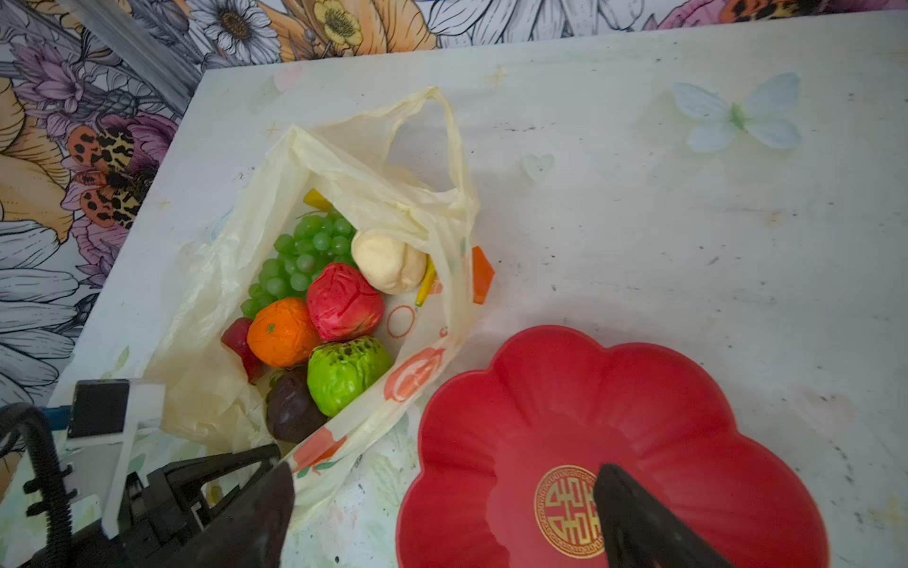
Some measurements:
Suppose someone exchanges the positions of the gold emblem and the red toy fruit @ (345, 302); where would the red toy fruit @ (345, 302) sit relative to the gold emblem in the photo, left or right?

Right

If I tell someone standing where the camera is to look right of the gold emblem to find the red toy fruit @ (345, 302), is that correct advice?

No

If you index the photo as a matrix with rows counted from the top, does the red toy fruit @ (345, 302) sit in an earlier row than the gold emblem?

Yes

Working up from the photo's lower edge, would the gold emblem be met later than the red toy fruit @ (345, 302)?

No

